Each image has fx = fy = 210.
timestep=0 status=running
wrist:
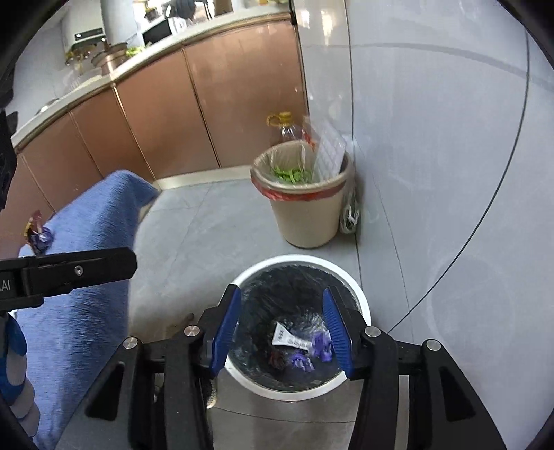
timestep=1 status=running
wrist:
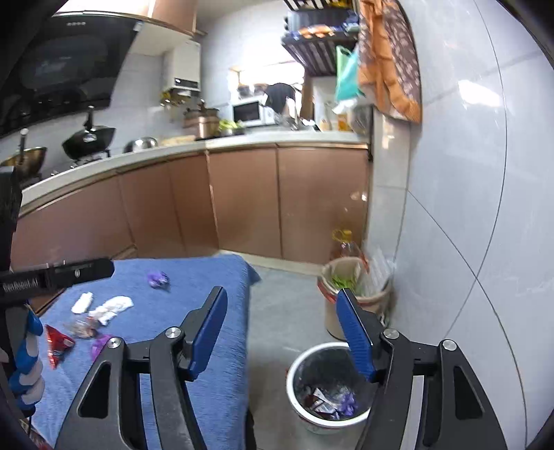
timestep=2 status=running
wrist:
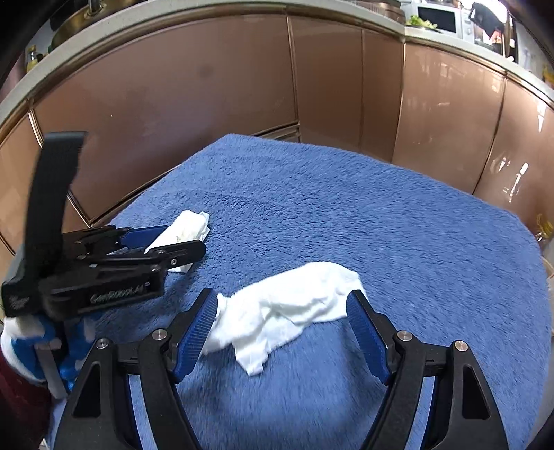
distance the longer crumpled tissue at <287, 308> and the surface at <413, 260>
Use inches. 4.5 in
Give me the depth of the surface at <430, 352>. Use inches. 2.5 in
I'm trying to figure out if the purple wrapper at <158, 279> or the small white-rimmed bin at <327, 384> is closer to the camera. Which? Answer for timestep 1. the purple wrapper
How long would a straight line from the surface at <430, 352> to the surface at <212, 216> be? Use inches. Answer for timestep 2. 8.6 in
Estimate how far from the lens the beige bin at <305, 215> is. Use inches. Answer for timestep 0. 22.8 in
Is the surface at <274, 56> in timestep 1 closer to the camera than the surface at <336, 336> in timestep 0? nope
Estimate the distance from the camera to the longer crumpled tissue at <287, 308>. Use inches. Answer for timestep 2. 5.1 in
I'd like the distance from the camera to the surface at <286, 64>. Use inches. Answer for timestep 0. 23.5 in
